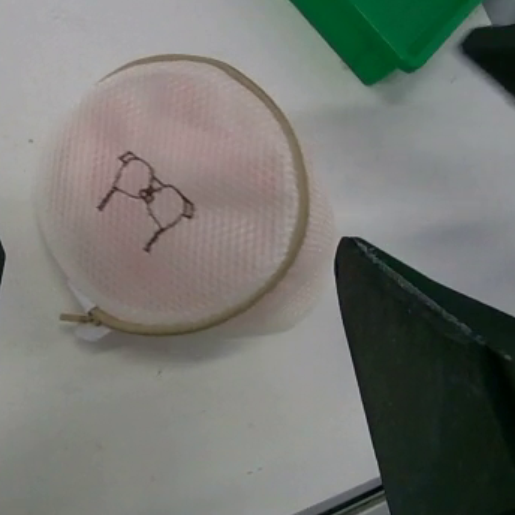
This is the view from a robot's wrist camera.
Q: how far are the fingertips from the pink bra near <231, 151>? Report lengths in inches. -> 6.6 inches
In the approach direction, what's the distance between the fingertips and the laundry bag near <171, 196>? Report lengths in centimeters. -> 11.3 centimeters
